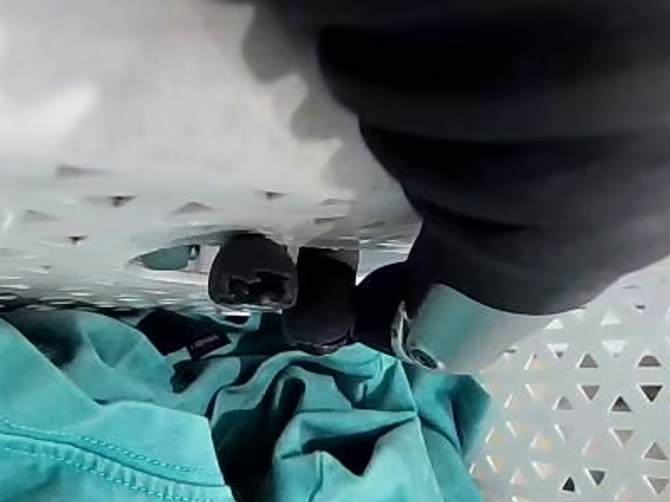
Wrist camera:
Which is more close to camera, the spot at (183, 439) or the spot at (622, 272)?
=> spot at (622, 272)
What depth does the camera see the spot at (360, 178) at? [centimeters] Digits only.
=> 7.5
What distance separates the spot at (291, 140) from the camera? [centimeters] Digits only.
=> 6.7
Depth reading at the spot at (7, 333)? [centimeters] Digits only.
=> 12.0
